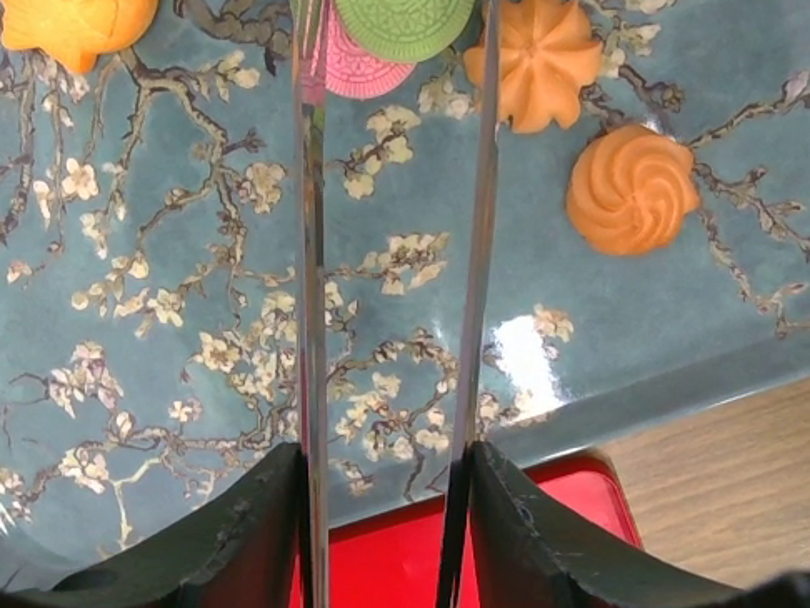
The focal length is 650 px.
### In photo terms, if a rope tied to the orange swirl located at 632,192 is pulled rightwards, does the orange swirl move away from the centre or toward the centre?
away from the centre

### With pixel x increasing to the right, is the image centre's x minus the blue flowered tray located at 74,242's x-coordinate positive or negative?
positive

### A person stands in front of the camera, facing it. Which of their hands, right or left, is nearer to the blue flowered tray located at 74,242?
right

